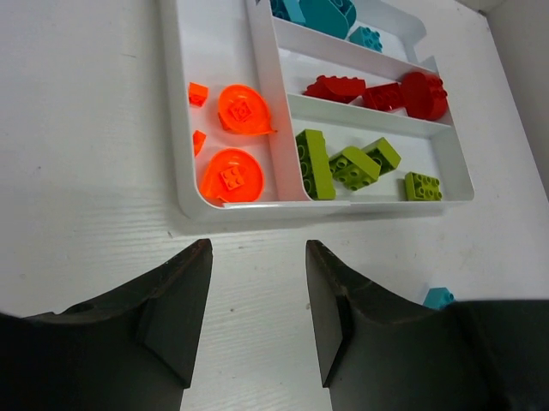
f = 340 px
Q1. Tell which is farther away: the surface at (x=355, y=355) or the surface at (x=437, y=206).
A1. Comparing the surface at (x=437, y=206) and the surface at (x=355, y=355), the more distant object is the surface at (x=437, y=206).

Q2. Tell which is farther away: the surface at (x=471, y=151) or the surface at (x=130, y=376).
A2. Comparing the surface at (x=130, y=376) and the surface at (x=471, y=151), the more distant object is the surface at (x=471, y=151).

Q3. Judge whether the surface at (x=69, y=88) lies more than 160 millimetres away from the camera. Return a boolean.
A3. true

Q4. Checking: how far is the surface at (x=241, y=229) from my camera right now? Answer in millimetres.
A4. The range from the camera to the surface at (x=241, y=229) is 274 millimetres.

